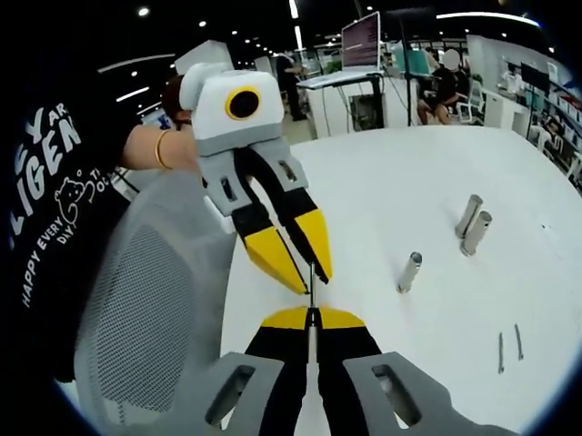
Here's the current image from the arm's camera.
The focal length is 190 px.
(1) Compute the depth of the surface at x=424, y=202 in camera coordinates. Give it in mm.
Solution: Approx. 269 millimeters
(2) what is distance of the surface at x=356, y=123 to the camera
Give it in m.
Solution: Approx. 2.115 meters
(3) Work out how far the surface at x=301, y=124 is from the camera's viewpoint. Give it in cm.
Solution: Approx. 311.6 centimeters
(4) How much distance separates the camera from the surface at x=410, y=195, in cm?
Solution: Approx. 28.6 centimeters
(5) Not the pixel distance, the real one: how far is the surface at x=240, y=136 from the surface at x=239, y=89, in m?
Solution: Approx. 0.041 meters
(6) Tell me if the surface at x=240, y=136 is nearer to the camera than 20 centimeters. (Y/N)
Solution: Y
